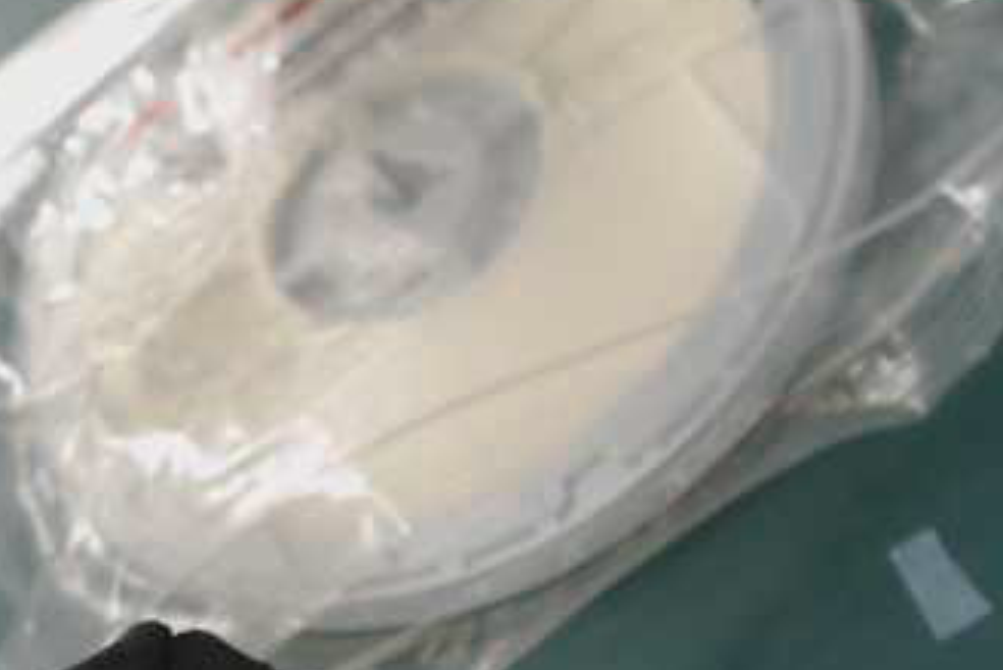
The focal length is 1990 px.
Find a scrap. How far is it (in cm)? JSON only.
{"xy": [937, 582], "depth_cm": 30.1}
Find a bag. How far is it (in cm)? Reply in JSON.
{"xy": [961, 133], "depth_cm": 32.5}
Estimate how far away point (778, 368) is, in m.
0.33
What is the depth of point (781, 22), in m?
0.35
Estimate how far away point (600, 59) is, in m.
0.37
